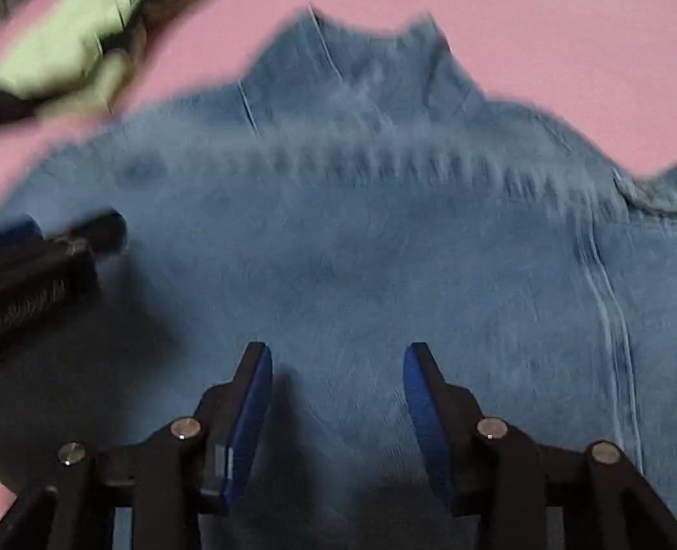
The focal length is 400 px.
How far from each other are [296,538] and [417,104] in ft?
0.749

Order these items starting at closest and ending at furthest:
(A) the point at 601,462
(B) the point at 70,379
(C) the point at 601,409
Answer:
(A) the point at 601,462, (C) the point at 601,409, (B) the point at 70,379

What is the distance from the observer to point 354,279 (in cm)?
17.3

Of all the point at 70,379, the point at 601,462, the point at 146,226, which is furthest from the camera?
the point at 146,226

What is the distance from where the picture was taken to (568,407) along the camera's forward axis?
0.438 feet

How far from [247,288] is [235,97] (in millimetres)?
157

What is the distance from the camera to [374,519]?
0.123m

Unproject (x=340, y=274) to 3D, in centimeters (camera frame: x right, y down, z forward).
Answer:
(0.1, 0.0, 17.5)

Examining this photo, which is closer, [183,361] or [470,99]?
[183,361]

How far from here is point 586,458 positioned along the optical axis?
0.224 ft

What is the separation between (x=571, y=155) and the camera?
19.2cm

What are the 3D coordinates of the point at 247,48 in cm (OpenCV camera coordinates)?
(-8.0, -19.5, 29.5)

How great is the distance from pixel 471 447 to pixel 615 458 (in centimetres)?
3.4

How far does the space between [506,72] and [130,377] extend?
11.99 inches

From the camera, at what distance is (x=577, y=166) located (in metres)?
0.188

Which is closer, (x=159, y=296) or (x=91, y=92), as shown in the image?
(x=159, y=296)

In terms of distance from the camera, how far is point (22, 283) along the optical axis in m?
0.095

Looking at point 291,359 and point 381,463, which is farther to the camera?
point 291,359

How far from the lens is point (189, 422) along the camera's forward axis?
81mm

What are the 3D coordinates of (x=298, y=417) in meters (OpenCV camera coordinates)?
(-0.015, 0.056, 0.145)

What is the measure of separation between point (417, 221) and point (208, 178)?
0.409 ft

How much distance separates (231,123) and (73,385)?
0.189m

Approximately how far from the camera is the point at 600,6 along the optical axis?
0.290 meters
